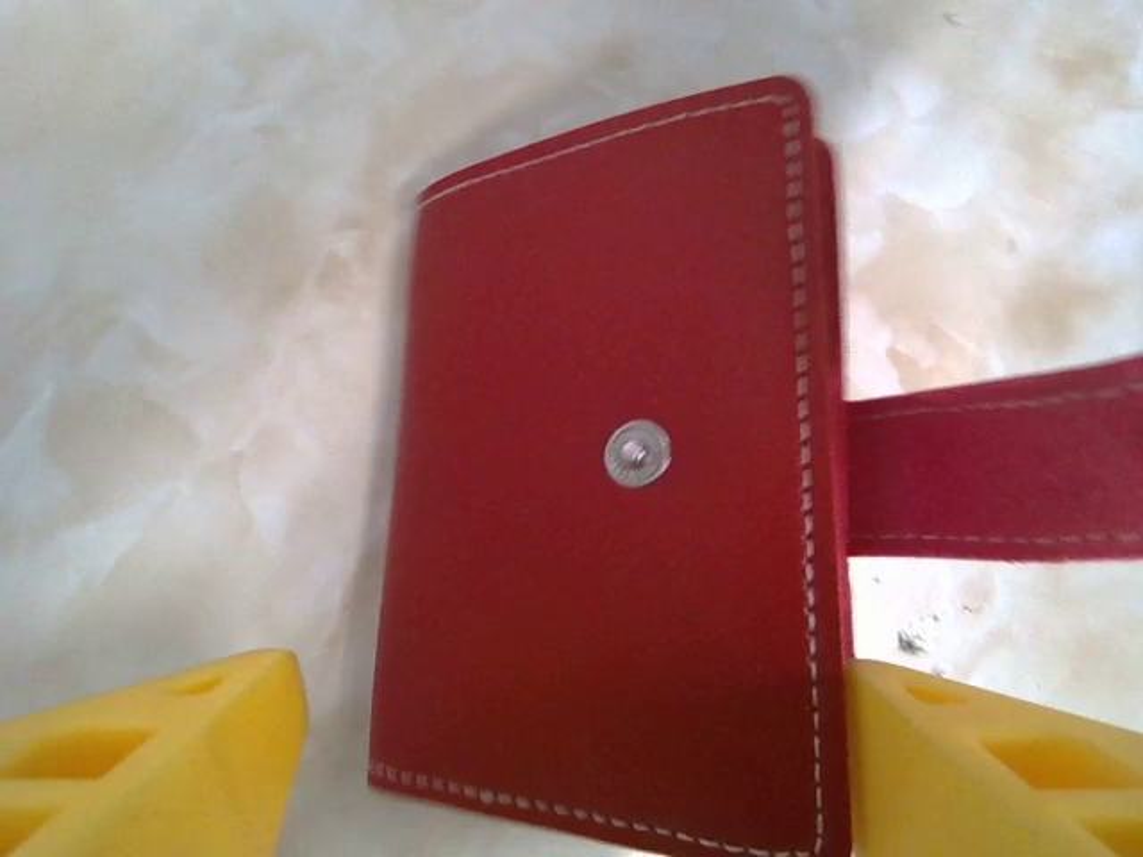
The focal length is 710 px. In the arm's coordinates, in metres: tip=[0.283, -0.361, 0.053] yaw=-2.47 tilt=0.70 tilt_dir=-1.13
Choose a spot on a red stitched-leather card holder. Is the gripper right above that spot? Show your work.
Red stitched-leather card holder: at (608, 500)
Where the gripper would land: (559, 686)
Offset right in the picture: about 0.006 m
Offset up in the picture: about 0.026 m
Picture right, in the arm's axes = (cos(yaw), sin(yaw)) = (cos(-2.47), sin(-2.47)) = (-0.783, -0.622)
Picture up, in the arm's axes = (-sin(yaw), cos(yaw)) = (0.622, -0.783)
Move = offset right * picture right + offset up * picture up = 0.006 * (-0.783, -0.622) + 0.026 * (0.622, -0.783) = (0.011, -0.024) m
New position = tip + move = (0.283, -0.361) + (0.011, -0.024) = (0.294, -0.385) m
Distance to move = sqrt(0.011^2 + (-0.024)^2) = 0.026 m
Lined up (within 0.02 m)? 0.026 >= 0.02, so no
